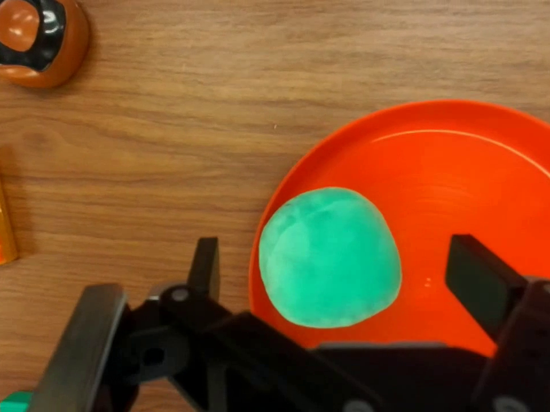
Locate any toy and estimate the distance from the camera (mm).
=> 332,257, 193mm
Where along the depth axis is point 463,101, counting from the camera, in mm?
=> 216
